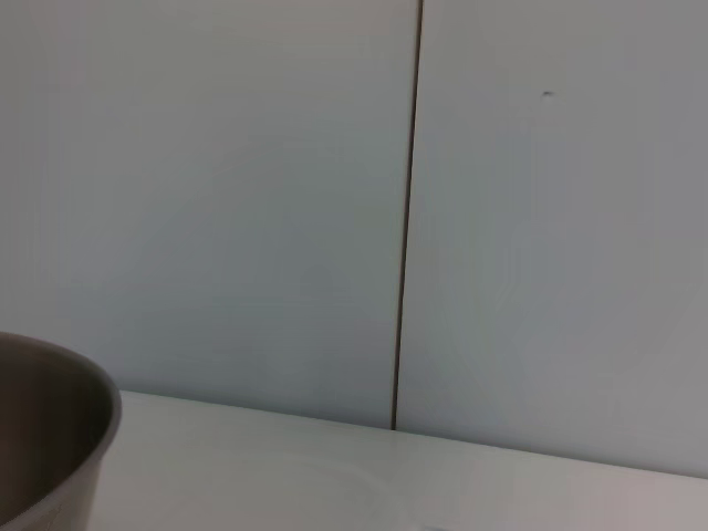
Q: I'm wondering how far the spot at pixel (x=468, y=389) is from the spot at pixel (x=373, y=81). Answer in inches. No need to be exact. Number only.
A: 8
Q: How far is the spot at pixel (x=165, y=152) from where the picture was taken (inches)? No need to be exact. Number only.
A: 17
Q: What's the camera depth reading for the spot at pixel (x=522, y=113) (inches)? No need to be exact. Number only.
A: 15
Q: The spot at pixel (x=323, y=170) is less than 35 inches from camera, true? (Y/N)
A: Y
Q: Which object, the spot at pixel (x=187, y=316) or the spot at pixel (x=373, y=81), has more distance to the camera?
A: spot at pixel (x=187, y=316)
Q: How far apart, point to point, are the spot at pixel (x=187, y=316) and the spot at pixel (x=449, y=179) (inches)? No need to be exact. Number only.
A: 8
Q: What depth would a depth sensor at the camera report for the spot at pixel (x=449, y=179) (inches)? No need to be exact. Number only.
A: 16
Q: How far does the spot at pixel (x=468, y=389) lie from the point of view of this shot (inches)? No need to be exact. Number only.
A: 17
